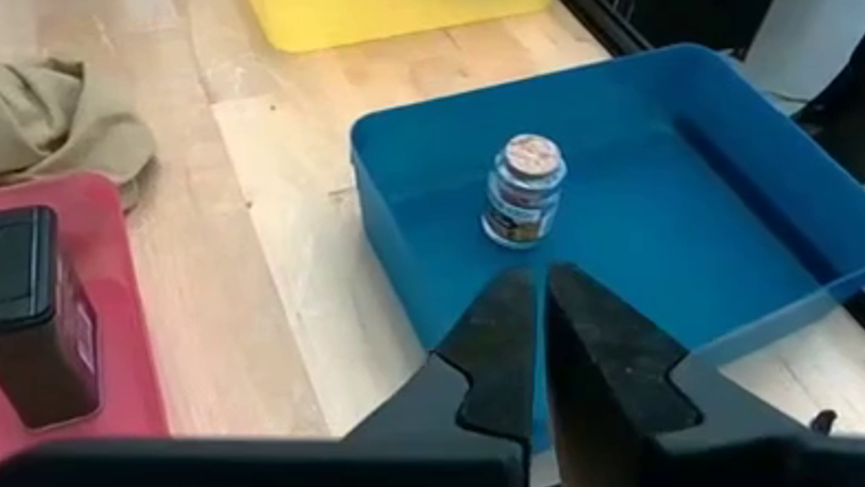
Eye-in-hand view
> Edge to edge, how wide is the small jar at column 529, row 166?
roughly 4.0 cm
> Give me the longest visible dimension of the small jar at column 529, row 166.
roughly 6.6 cm
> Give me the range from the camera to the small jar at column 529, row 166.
roughly 37.7 cm
